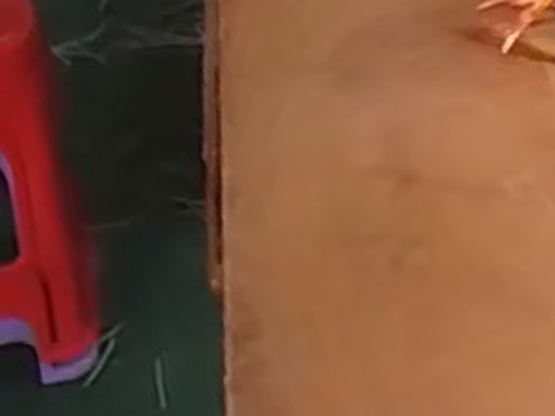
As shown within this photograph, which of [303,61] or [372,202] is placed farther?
[303,61]

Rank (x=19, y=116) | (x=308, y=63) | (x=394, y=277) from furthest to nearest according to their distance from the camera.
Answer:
(x=19, y=116), (x=308, y=63), (x=394, y=277)

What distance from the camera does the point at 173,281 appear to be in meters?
1.891

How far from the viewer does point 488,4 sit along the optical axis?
1007 mm

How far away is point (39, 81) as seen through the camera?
1.533m

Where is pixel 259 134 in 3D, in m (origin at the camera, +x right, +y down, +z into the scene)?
(-0.012, -0.050, 0.803)

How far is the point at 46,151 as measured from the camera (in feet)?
5.082

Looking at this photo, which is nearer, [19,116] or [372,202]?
[372,202]

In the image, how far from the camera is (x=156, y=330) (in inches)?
70.01

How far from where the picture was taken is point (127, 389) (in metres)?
1.736

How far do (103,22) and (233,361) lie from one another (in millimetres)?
1973

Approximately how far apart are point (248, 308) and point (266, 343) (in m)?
0.033

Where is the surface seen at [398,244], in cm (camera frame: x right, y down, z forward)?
(7.2, 2.2, 69.4)

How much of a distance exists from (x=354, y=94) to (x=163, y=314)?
1.010 meters

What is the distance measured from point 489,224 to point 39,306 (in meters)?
0.984

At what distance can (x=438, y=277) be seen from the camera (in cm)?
66.9

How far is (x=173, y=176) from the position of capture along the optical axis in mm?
2071

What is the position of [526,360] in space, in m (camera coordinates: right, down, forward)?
(0.130, 0.080, 0.608)

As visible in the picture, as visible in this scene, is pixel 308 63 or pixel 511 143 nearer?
pixel 511 143

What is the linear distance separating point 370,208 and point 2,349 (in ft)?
3.307

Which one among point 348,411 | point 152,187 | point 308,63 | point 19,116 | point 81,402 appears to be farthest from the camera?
point 152,187

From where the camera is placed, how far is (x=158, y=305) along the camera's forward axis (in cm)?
184.0

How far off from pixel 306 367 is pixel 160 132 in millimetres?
1582
